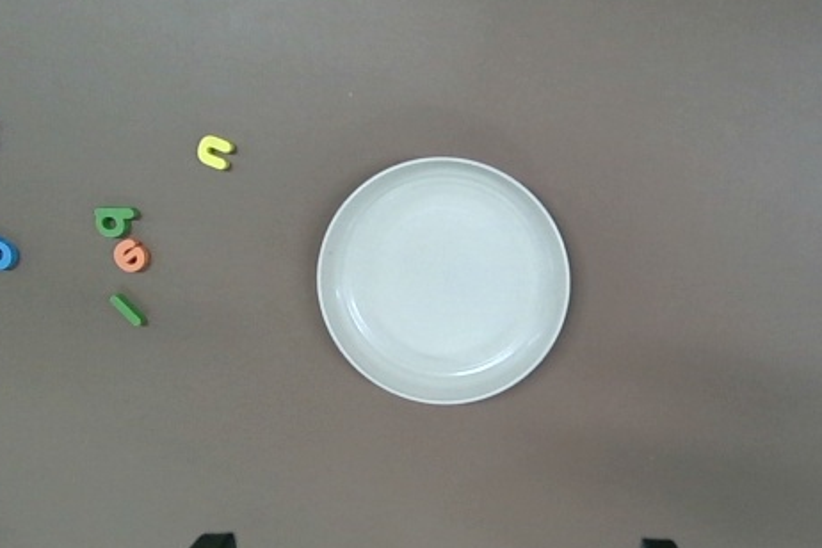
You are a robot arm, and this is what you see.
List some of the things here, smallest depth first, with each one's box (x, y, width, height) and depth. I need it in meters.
white plate: [317, 157, 252, 247]; 0.562 m
orange letter: [114, 238, 35, 34]; 0.563 m

